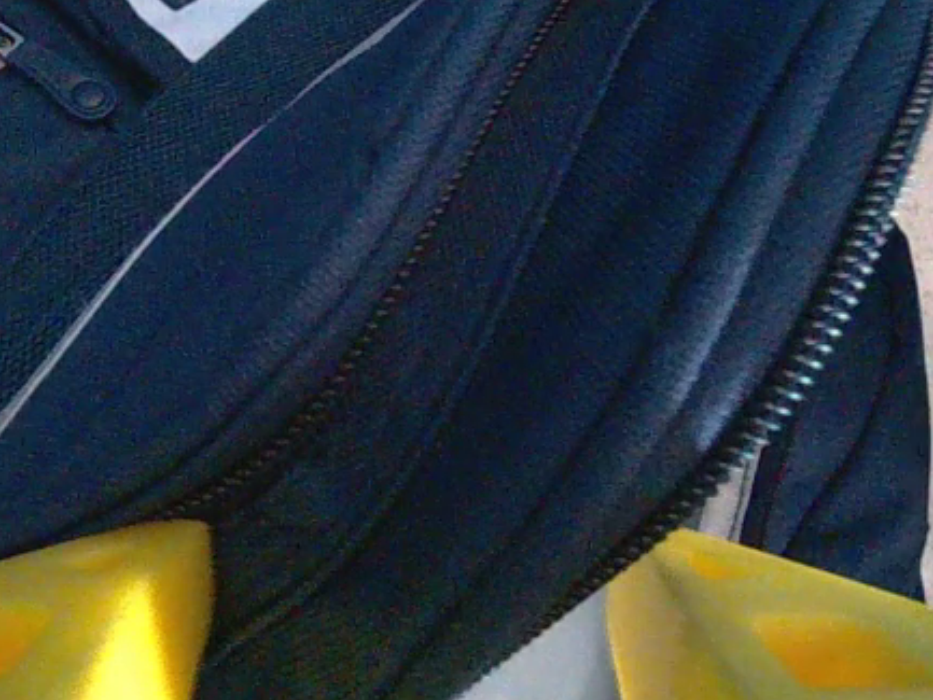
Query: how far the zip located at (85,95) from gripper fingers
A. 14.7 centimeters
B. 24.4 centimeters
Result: A
